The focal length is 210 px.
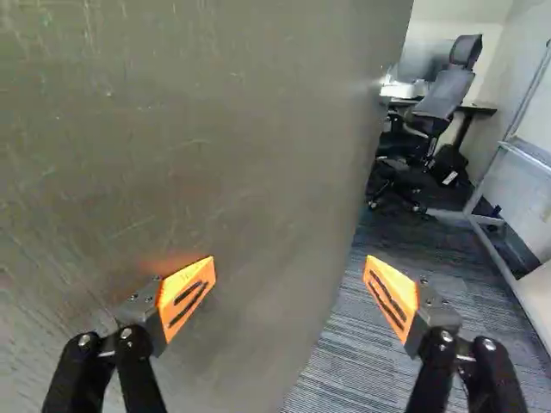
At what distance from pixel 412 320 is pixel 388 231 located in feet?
5.352

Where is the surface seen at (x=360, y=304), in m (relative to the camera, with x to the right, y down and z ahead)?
(0.410, 0.473, 1.084)

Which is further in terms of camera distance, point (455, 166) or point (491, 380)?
point (455, 166)

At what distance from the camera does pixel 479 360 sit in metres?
0.094

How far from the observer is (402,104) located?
2.057 m

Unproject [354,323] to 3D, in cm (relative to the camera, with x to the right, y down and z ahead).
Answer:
(34.9, 53.4, 100.0)

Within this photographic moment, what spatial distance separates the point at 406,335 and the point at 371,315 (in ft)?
3.548

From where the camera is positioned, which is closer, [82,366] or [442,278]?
[82,366]

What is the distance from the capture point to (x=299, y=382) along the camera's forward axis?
804 millimetres

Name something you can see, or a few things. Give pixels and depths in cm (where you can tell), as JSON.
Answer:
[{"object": "door", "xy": [189, 129]}, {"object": "office chair", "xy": [443, 95], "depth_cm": 149.2}]

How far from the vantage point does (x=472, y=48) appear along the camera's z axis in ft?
4.272

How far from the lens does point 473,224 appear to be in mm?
1501

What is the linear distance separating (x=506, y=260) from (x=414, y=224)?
0.586 metres

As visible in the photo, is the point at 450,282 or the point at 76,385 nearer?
the point at 76,385

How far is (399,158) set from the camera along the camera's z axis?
170.3 cm

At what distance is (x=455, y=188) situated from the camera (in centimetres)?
214.2

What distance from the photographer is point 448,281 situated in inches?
46.84

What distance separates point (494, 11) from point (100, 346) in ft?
11.267
